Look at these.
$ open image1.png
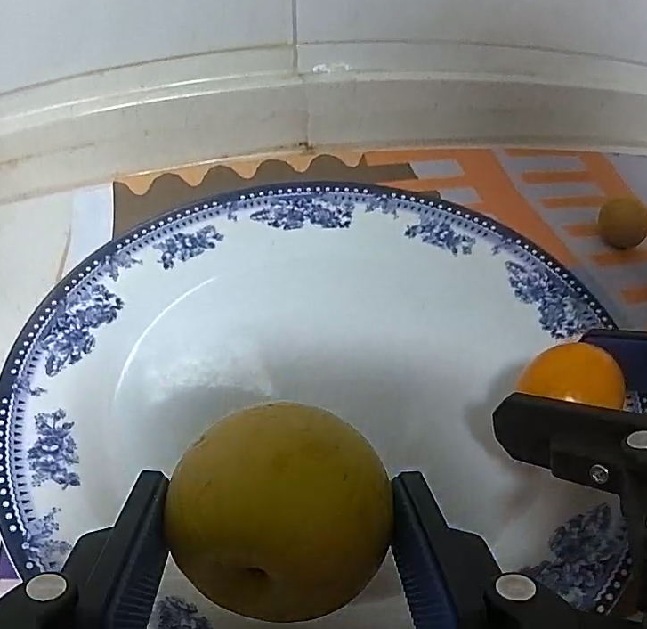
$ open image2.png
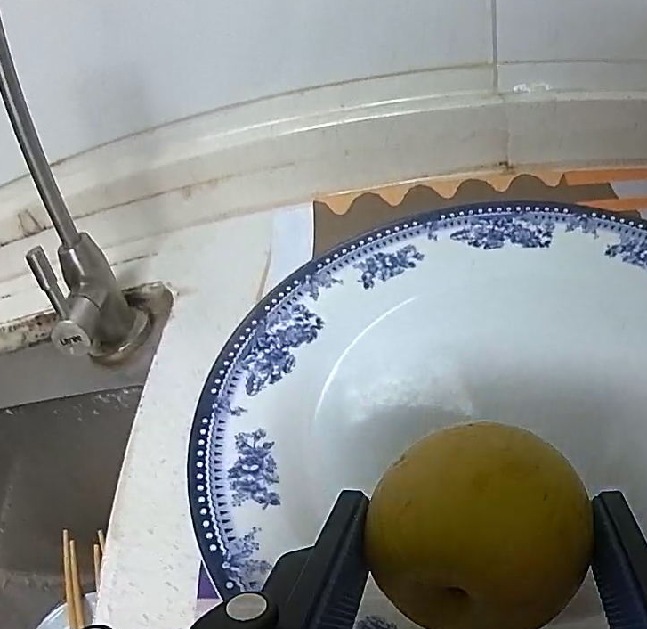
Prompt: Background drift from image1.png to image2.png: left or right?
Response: right

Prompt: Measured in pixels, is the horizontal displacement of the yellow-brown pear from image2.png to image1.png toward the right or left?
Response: left

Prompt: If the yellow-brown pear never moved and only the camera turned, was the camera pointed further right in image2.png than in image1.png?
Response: no

